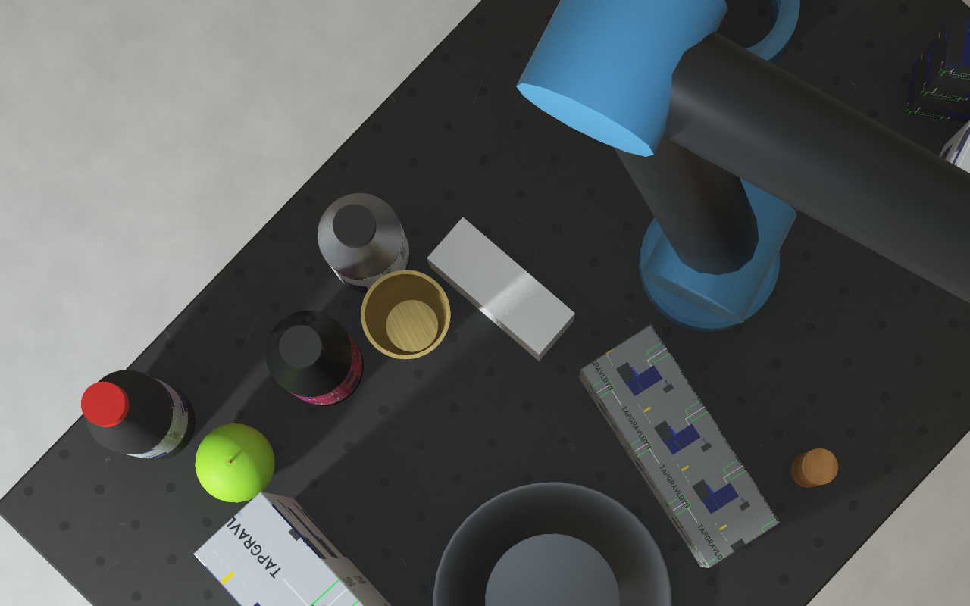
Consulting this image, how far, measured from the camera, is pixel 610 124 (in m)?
1.23

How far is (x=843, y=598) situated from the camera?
2528 mm

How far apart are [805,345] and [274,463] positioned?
0.42 m

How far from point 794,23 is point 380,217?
0.36 m

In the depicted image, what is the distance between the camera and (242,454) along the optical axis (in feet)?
5.85

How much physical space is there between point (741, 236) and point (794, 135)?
0.38m

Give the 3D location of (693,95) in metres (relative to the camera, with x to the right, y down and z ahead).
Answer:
(0.108, -0.108, 1.234)

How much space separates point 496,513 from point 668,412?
167 mm

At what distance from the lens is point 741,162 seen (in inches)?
49.29

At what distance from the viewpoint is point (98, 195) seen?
8.496 feet

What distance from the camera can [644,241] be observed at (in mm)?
1816

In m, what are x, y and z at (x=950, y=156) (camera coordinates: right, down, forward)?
(0.342, -0.108, 1.746)

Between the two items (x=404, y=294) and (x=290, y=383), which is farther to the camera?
(x=404, y=294)

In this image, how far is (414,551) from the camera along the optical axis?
5.998 feet

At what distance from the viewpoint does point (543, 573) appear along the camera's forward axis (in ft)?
5.97

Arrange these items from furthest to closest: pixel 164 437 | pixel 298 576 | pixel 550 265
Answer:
pixel 550 265 → pixel 164 437 → pixel 298 576

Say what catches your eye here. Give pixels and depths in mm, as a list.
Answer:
- box (677, 448): 1738 mm

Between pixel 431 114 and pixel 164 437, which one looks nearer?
pixel 164 437
